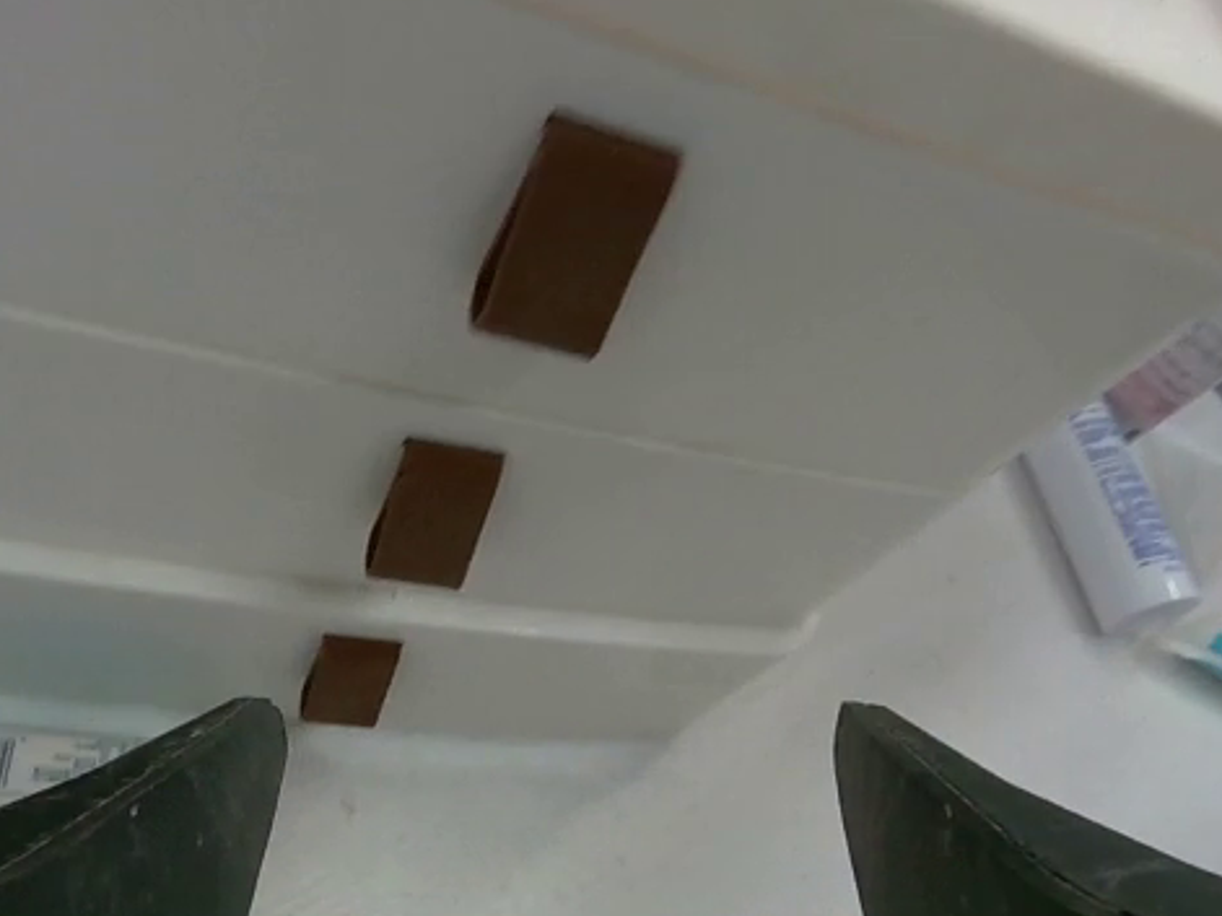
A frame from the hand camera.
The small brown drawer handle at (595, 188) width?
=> Approx. 2.1 centimetres.
